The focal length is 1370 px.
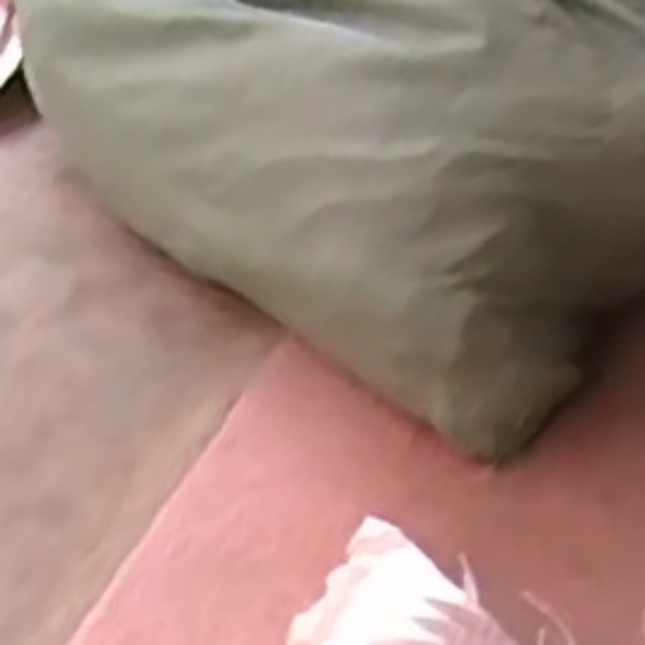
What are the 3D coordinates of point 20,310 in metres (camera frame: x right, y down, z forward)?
(-0.298, -0.012, 1.362)

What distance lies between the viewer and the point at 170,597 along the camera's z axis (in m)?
1.088

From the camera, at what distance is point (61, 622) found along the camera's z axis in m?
1.100

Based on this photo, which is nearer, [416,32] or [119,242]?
[416,32]

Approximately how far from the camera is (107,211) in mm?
1415

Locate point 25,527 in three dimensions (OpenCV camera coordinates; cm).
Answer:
(-24.7, 17.1, 115.2)

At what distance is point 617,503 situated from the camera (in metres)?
1.222

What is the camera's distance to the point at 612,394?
1290mm

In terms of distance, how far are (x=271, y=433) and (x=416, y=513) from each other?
146 millimetres

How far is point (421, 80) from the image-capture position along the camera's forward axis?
3.916 ft

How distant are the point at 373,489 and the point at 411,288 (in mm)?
184

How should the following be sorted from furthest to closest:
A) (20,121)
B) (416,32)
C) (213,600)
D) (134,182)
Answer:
(20,121) → (134,182) → (416,32) → (213,600)

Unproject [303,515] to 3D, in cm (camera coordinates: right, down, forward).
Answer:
(-1.6, 16.3, 116.2)

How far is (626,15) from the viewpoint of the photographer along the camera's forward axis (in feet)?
3.996

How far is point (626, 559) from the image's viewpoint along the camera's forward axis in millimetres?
1190

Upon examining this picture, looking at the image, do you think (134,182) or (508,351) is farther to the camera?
(134,182)

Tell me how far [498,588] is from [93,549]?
1.135ft

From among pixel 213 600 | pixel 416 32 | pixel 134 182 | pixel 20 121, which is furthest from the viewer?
pixel 20 121

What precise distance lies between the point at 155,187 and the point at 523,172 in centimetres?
36.9

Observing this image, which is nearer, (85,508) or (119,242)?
(85,508)

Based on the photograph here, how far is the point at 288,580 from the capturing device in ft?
3.680

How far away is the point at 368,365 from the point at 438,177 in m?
0.187

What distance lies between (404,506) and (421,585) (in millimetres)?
260
